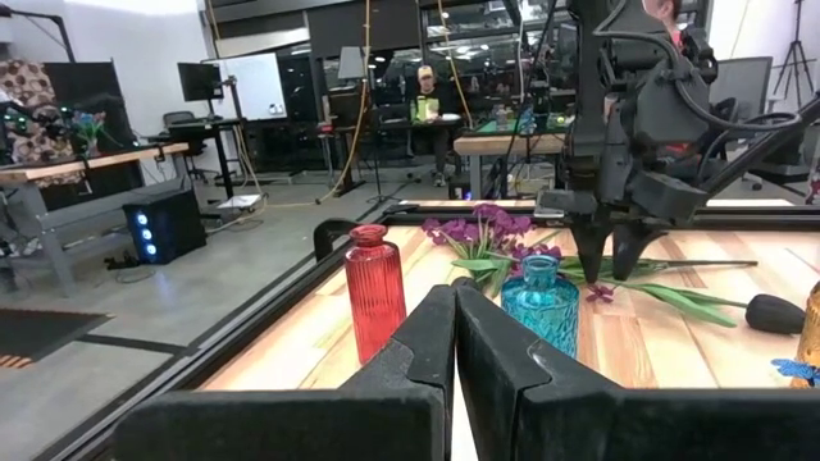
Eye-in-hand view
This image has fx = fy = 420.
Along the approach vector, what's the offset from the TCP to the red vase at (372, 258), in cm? about 24.3 cm
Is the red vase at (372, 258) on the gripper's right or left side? left
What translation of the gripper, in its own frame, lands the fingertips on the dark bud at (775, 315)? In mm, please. right: 331 mm, then down: 149 mm, then forward: 243 mm
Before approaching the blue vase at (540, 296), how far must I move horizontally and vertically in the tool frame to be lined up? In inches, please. right: 3.5 in, then down: 4.1 in
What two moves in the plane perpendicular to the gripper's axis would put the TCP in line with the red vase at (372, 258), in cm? left: 4.8 cm, then down: 9.0 cm
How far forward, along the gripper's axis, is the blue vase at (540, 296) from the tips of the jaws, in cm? about 19.8 cm
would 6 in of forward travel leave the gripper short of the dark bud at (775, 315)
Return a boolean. true
